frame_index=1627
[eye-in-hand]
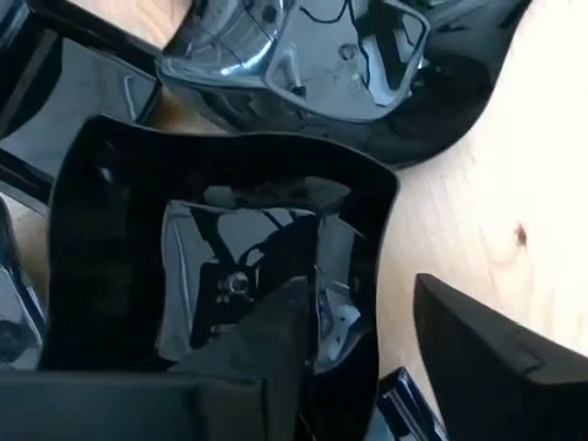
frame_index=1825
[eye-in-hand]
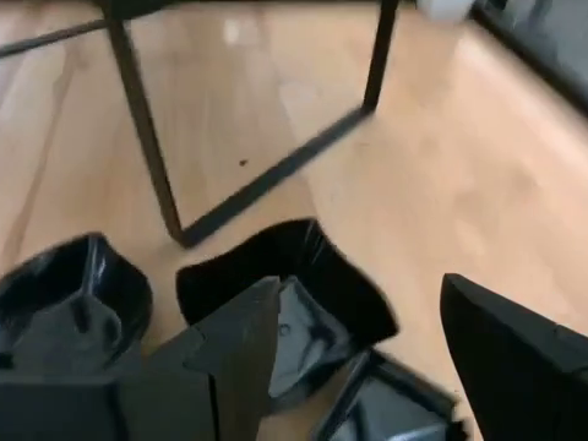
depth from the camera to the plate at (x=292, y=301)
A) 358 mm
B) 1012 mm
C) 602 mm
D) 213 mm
D)
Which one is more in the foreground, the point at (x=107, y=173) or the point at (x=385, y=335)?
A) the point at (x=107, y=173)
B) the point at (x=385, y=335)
B)
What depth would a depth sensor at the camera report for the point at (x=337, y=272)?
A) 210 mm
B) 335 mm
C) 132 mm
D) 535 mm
A)
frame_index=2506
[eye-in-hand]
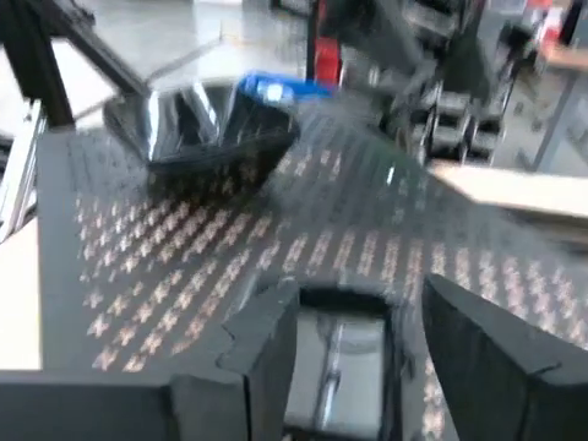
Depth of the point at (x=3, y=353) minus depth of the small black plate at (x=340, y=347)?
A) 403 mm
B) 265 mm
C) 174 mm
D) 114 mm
C)
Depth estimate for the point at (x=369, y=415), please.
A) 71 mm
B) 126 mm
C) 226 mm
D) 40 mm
B)
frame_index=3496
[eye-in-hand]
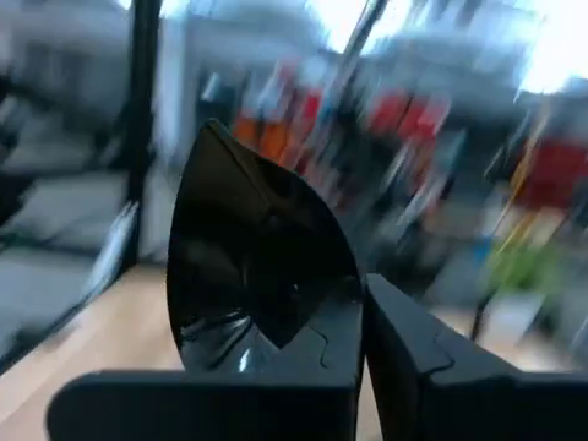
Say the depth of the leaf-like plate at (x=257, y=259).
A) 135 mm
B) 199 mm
A)
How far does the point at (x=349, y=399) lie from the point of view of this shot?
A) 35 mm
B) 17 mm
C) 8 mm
A)
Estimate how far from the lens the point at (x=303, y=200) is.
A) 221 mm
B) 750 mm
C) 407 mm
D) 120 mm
D)
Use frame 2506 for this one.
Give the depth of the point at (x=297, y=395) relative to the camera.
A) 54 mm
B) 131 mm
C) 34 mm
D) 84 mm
B)
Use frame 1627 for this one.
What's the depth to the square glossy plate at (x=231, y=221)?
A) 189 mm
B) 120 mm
B)
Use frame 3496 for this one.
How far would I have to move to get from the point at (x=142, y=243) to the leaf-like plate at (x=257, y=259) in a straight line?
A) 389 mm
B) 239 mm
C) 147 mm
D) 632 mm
D)
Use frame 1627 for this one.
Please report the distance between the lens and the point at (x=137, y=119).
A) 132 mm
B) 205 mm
A)
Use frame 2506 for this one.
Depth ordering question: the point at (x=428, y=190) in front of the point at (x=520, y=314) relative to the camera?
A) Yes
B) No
B)
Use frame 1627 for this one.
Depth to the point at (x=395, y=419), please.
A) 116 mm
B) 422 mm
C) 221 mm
A)
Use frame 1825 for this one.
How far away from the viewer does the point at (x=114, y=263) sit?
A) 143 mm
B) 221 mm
B)
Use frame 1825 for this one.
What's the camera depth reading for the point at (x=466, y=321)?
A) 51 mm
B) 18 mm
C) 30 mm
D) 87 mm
D)
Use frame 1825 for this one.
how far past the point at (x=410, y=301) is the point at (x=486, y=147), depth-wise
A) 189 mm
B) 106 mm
B)
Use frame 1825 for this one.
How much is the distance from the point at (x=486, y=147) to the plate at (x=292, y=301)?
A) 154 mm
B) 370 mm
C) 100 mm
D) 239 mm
D)
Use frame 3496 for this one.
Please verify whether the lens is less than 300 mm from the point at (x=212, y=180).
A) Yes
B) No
A)
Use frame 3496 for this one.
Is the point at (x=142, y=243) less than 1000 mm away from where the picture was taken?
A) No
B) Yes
B)
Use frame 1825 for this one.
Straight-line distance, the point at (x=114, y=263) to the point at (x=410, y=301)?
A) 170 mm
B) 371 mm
A)
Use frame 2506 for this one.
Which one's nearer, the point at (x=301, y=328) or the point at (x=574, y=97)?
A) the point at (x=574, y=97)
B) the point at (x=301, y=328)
B)
